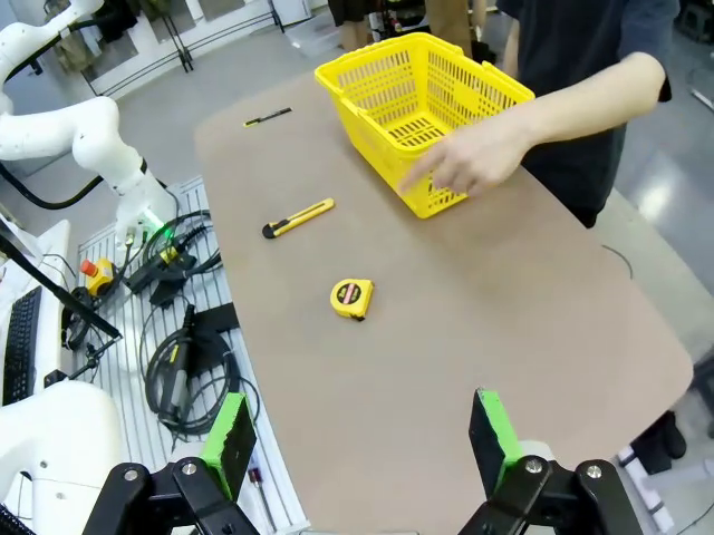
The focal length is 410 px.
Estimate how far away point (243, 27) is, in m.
3.557
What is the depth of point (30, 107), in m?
2.721
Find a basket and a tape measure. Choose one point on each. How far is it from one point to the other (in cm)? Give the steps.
Basket: at (407, 89), depth ≈ 80.7 cm
Tape measure: at (350, 295), depth ≈ 61.3 cm
Gap in the image plane ≈ 44.9 cm
Depth gap = 80.7 - 61.3 = 19.4 cm
Total distance = √(gap in the image plane² + depth gap²) = √(44.9² + 19.4²) = 48.9 cm
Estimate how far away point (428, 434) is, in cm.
49.7
